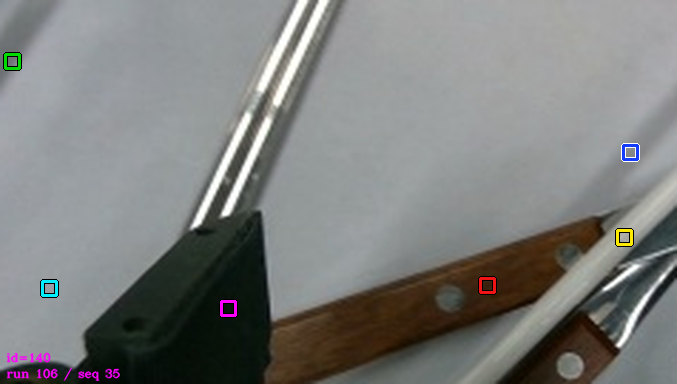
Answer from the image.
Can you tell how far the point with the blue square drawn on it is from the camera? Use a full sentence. In this image, the depth of the point with the blue square drawn on it is roughly 5 inches.
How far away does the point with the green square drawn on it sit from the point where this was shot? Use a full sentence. The point with the green square drawn on it sits 6 inches from the camera.
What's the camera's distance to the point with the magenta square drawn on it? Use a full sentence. From the viewpoint of this photo, the point with the magenta square drawn on it is 3 inches away.
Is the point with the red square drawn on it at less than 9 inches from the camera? yes
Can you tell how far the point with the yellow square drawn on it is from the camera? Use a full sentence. The scene depth at the point with the yellow square drawn on it is 5 inches.
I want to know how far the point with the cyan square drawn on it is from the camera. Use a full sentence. The camera sees the point with the cyan square drawn on it at a depth of 6 inches.
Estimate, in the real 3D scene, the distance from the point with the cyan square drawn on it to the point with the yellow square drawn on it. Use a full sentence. The direct distance between the point with the cyan square drawn on it and the point with the yellow square drawn on it works out to 5 inches.
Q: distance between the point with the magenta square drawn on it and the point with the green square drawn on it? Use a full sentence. The point with the green square drawn on it lies at a distance from the point with the magenta square drawn on it of about 4 inches.
